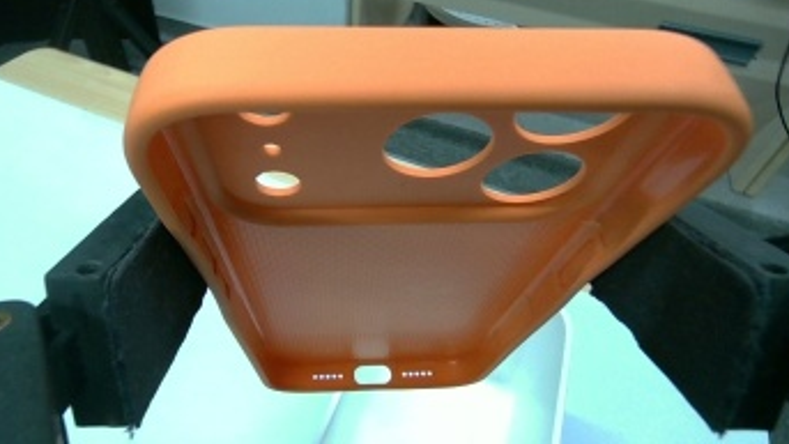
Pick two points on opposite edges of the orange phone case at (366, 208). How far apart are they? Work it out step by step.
Physical size ≈ 6.9 cm
Edge pixels: (155, 208), (679, 208)
Size in pixels = 679 − 155 = 524 px
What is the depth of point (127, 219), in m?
0.075
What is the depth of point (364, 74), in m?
0.050
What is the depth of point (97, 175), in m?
0.450
